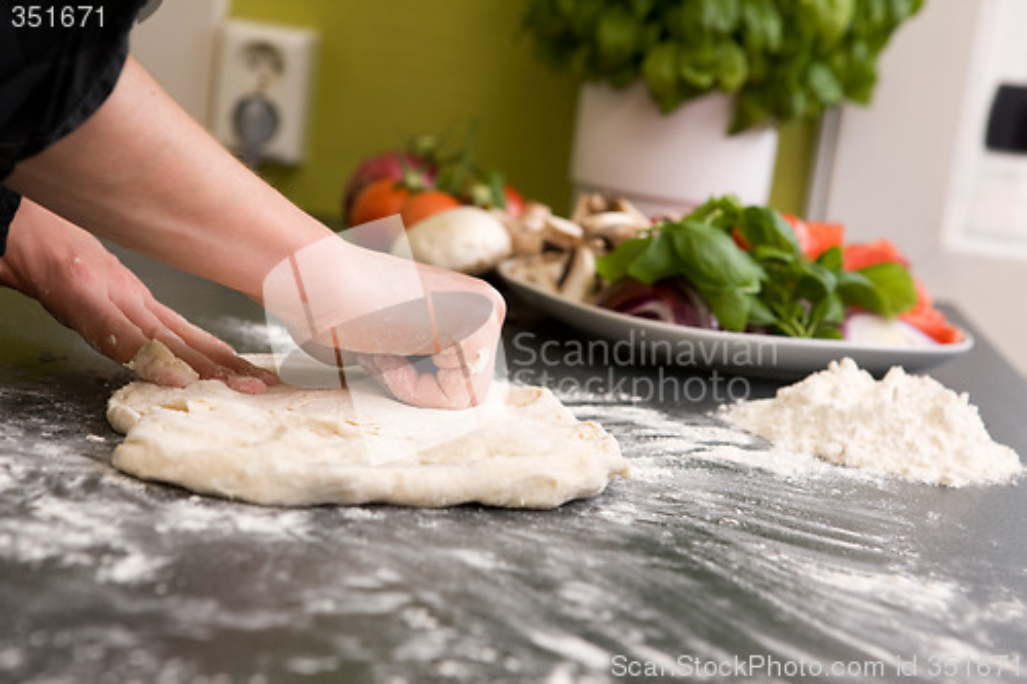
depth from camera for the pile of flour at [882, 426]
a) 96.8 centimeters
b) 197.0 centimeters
a) 96.8 centimeters
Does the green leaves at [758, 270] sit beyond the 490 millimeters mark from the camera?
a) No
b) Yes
b) Yes
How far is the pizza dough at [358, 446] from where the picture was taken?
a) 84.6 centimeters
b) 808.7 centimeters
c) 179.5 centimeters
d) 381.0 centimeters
a) 84.6 centimeters
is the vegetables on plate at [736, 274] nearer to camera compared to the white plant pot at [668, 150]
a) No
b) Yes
b) Yes
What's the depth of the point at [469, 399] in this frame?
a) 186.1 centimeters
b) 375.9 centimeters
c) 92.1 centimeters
c) 92.1 centimeters
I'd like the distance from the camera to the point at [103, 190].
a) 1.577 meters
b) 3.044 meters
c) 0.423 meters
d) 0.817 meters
d) 0.817 meters
